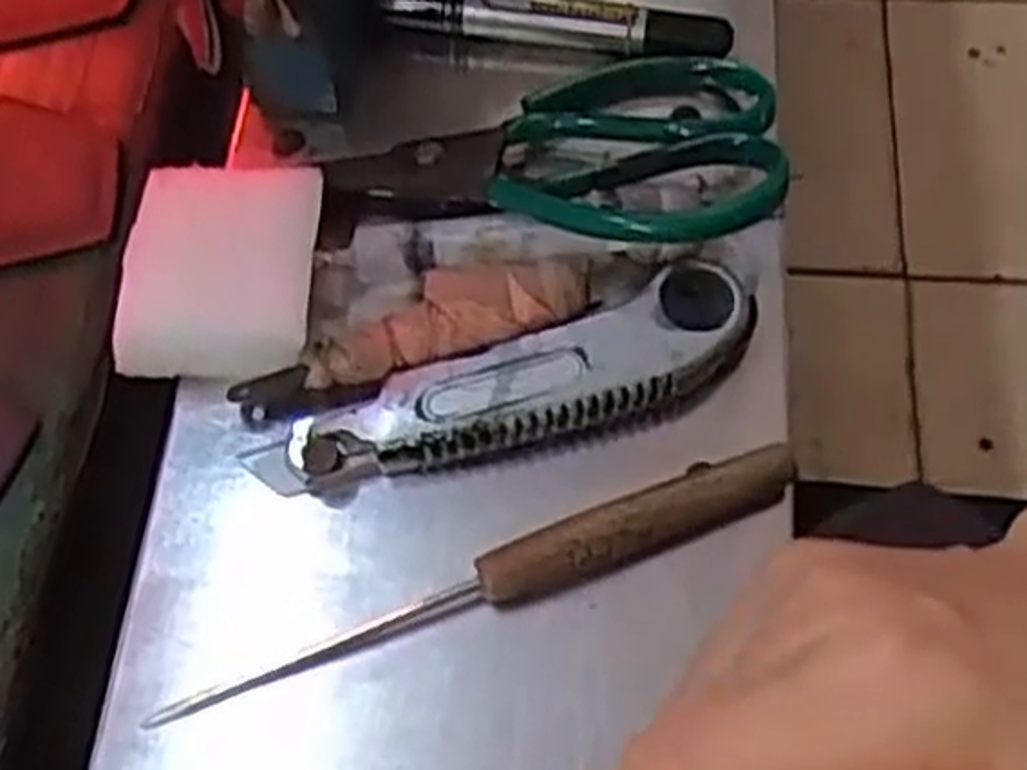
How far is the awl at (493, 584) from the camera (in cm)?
38.2
